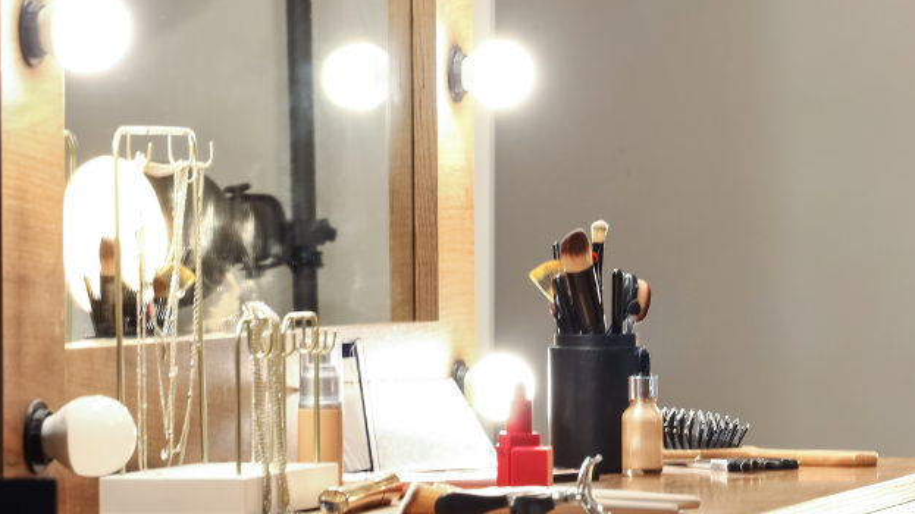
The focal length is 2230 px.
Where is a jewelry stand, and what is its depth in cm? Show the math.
Position in the image: (140, 292)
Edge pixels: (157, 128), (169, 463)
Apparent span = sqrt((169 - 157)**2 + (463 - 128)**2) = 335 px
Actual span ~ 26.6 cm
Distance = focal length * actual span / apparent span = 2230 * 26.6 / 335 = 177.1 cm
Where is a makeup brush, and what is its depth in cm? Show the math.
Position in the image: (582, 282)
Edge pixels: (572, 231), (591, 332)
Apparent span = sqrt((591 - 572)**2 + (332 - 231)**2) = 103 px
Actual span ~ 8.8 cm
Distance = focal length * actual span / apparent span = 2230 * 8.8 / 103 = 190.5 cm
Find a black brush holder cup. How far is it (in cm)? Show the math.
Position in the image: (589, 397)
Edge pixels: (577, 467), (595, 334)
Apparent span = sqrt((595 - 577)**2 + (467 - 334)**2) = 134 px
Actual span ~ 11.4 cm
Distance = focal length * actual span / apparent span = 2230 * 11.4 / 134 = 189.7 cm
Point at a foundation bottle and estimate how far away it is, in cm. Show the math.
Position in the image: (642, 423)
Edge pixels: (642, 473), (644, 350)
Apparent span = sqrt((644 - 642)**2 + (473 - 350)**2) = 123 px
Actual span ~ 10.3 cm
Distance = focal length * actual span / apparent span = 2230 * 10.3 / 123 = 186.7 cm
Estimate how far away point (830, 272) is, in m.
2.597
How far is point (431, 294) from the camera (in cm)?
210.5
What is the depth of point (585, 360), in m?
1.891
